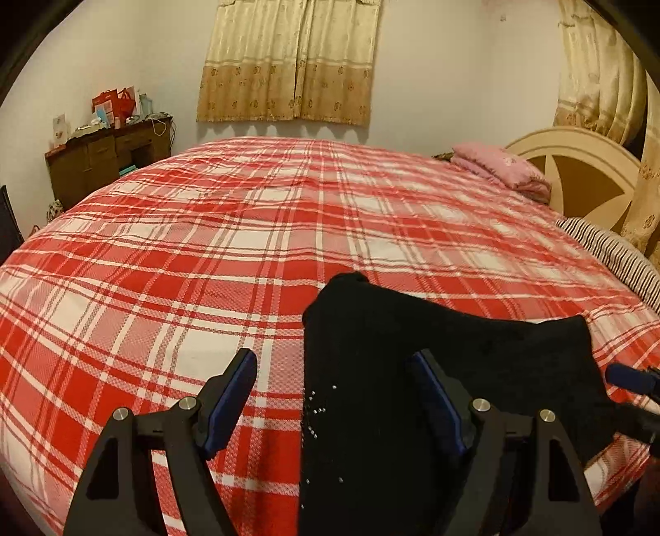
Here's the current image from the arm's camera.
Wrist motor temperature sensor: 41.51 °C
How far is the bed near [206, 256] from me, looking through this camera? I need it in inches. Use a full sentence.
The bed near [206, 256] sits 9.4 inches from the camera.
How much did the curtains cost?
Can't tell from a photo.
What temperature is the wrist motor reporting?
The wrist motor is reporting 41.51 °C.
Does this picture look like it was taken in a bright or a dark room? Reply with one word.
Bright
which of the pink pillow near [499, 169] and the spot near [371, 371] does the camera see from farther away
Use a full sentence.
Of the pink pillow near [499, 169] and the spot near [371, 371], the one sitting further away is the pink pillow.
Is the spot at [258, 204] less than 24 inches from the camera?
yes
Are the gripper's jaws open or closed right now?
They're open.
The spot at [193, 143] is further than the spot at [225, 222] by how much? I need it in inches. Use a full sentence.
From the viewpoint, the spot at [193, 143] is farther than the spot at [225, 222] by approximately 59.7 inches.
